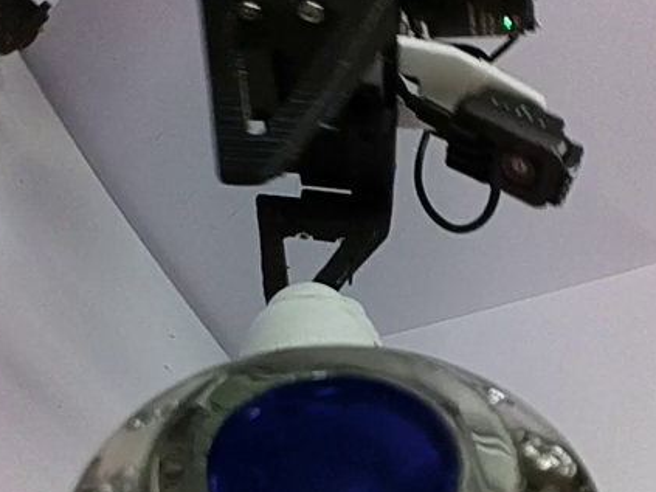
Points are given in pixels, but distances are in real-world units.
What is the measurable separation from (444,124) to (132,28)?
0.57 meters

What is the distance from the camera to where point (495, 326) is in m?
0.96

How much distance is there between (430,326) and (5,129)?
80.5 centimetres

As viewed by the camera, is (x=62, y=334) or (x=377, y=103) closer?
(x=377, y=103)

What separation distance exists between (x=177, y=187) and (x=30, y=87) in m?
0.27

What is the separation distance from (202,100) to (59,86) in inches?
8.34

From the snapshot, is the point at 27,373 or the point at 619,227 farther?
the point at 619,227

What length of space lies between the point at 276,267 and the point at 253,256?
2.117 feet

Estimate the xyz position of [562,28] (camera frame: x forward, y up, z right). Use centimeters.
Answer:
(63.9, 29.7, 31.5)

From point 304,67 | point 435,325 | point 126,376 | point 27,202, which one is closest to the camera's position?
point 304,67

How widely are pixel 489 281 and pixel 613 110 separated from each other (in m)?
0.38

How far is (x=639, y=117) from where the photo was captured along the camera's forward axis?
0.72 meters

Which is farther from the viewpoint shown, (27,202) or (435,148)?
(435,148)

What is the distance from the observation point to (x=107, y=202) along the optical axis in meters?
0.76

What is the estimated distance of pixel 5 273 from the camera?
1.700ft

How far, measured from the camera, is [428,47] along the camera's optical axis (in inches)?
7.97

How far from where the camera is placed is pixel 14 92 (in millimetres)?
596

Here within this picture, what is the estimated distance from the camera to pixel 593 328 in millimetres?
877

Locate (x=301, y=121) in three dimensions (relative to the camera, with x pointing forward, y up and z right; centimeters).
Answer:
(14.7, 3.5, -0.7)

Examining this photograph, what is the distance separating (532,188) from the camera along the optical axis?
0.20 metres

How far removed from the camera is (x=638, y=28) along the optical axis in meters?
0.63

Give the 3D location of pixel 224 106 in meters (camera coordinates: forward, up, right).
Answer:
(0.151, 0.041, -0.030)

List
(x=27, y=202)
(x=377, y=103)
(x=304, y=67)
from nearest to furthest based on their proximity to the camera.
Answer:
1. (x=304, y=67)
2. (x=377, y=103)
3. (x=27, y=202)
